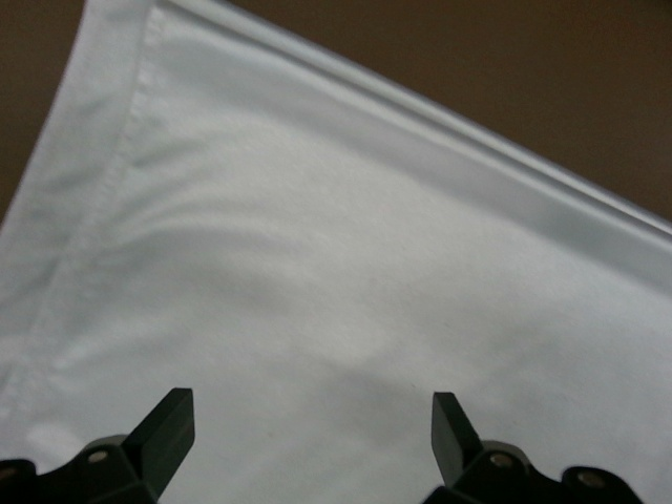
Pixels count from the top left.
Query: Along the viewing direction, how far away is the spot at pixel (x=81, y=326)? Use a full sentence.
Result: Looking through the camera, the spot at pixel (x=81, y=326) is about 26.2cm away.
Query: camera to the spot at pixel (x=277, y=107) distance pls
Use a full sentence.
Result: The estimated depth of the spot at pixel (x=277, y=107) from the camera is 25.6cm.
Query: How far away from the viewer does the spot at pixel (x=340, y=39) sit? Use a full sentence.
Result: The spot at pixel (x=340, y=39) has a depth from the camera of 25.6cm.
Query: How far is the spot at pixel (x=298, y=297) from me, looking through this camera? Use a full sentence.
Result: The estimated depth of the spot at pixel (x=298, y=297) from the camera is 26.7cm.
